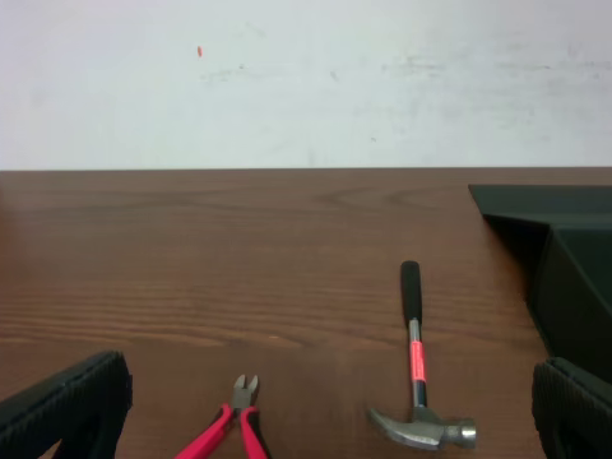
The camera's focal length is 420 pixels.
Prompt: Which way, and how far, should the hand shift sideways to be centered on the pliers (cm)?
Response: Roughly 5.8cm to the left.

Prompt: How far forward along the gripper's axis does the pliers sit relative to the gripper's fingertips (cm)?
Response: About 11.7cm, forward only.

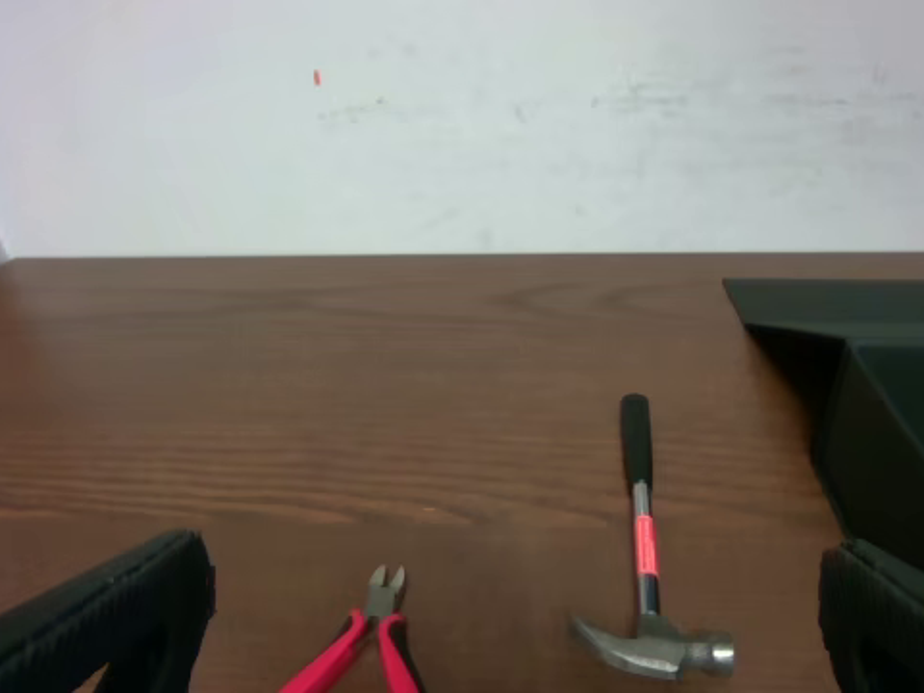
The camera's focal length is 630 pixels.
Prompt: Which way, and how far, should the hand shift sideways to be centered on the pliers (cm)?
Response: Roughly 6.6cm to the left.

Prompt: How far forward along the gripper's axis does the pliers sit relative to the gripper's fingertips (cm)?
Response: About 10.9cm, forward only.

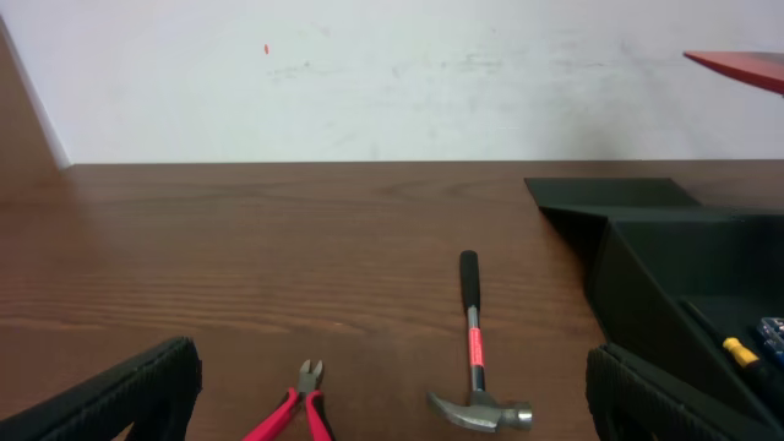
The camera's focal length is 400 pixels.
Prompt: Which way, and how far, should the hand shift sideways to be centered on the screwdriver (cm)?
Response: Roughly 24.2cm to the right.

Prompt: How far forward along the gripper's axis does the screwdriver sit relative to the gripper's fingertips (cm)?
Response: About 11.8cm, forward only.

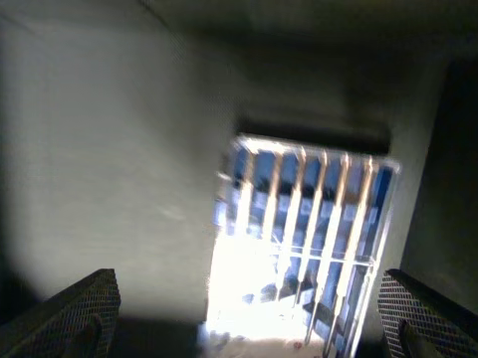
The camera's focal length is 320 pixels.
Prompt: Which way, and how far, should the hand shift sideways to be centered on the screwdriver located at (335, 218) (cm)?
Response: Roughly 4.0cm to the right.

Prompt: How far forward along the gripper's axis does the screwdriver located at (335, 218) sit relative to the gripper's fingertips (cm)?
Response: About 5.7cm, forward only.

